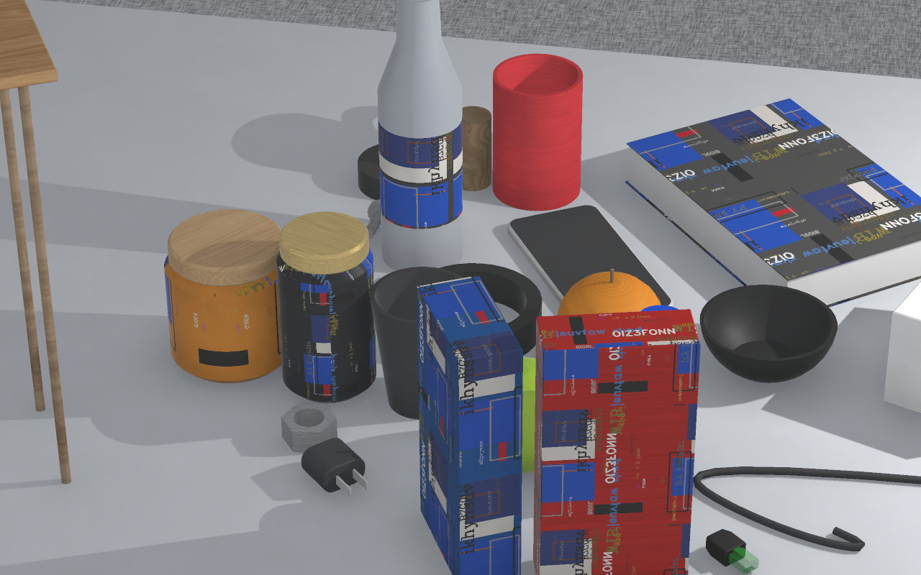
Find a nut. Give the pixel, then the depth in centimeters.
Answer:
(308, 425), 173.1 centimeters

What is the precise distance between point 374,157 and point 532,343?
262 mm

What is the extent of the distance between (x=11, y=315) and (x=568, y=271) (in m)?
0.40

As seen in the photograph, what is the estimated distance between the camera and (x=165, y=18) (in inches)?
88.17

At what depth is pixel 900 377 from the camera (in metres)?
1.74

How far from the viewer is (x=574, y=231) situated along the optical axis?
1.93 meters

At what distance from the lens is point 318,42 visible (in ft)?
7.22

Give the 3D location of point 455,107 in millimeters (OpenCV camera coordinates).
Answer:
(-4, -127, 1831)

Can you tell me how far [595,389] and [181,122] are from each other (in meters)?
0.68

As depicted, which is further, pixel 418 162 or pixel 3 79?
pixel 418 162

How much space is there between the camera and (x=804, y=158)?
1.96 m

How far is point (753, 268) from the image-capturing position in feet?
6.11

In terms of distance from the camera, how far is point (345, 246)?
1.70m

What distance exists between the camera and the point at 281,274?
1.71m

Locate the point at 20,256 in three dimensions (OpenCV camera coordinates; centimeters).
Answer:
(-28.5, -2.0, 168.4)

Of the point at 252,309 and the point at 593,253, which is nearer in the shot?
the point at 252,309

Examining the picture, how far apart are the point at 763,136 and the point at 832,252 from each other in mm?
170
